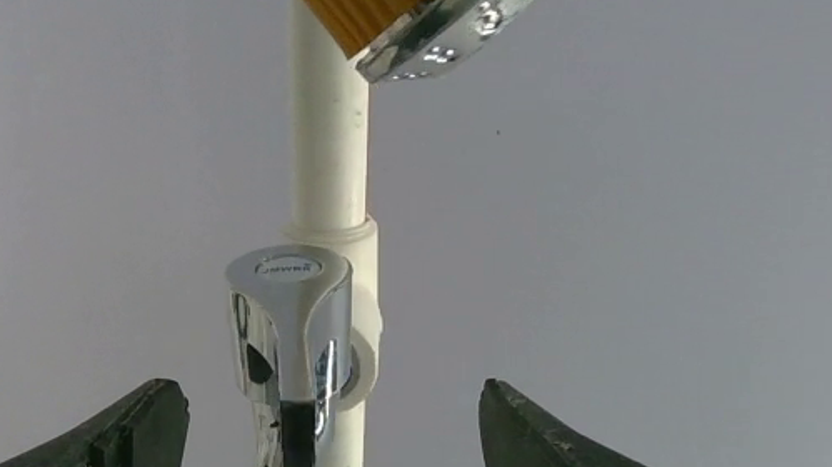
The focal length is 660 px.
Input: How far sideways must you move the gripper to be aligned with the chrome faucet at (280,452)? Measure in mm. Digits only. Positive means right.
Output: -11
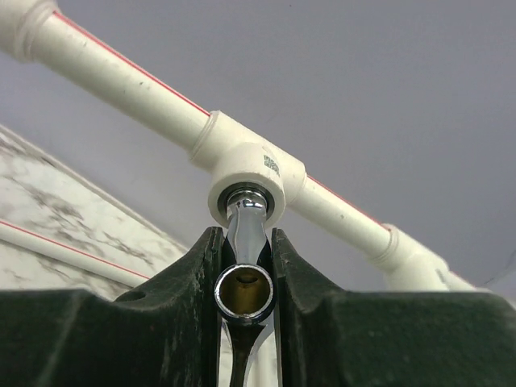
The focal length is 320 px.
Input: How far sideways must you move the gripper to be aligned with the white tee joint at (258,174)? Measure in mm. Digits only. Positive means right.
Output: +5
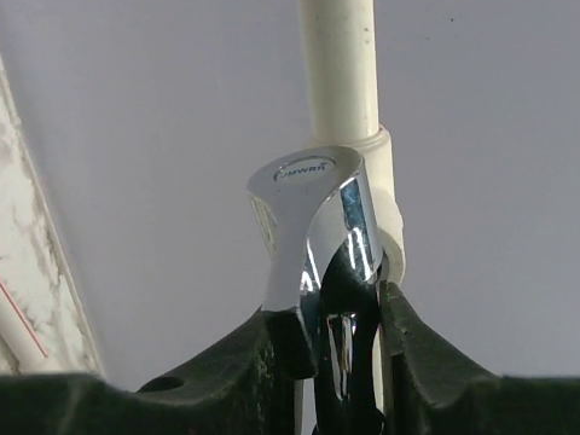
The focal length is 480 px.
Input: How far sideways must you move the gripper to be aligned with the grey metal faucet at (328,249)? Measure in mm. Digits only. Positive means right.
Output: -2
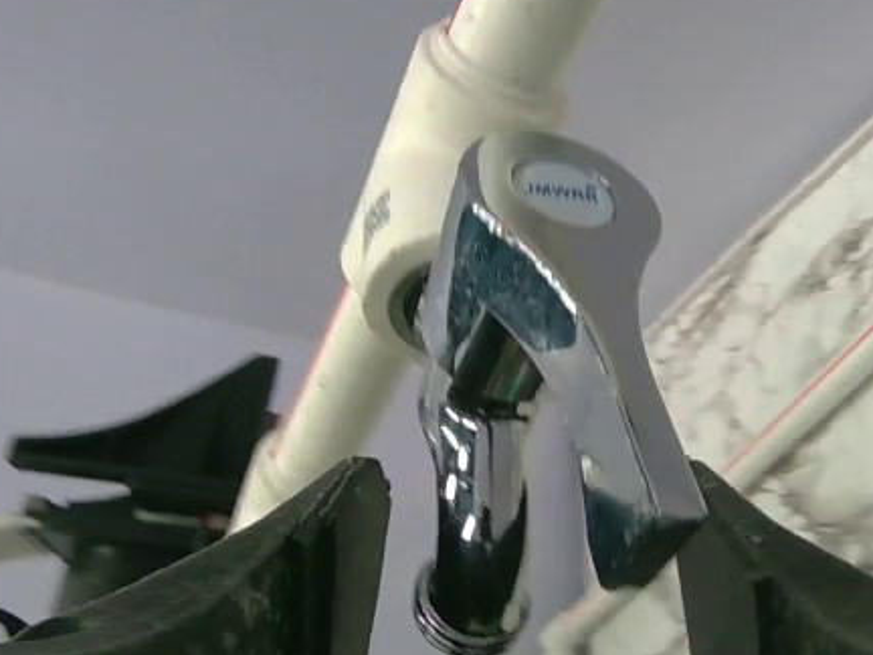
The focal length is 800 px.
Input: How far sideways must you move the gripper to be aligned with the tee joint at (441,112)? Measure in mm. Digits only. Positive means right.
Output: -15
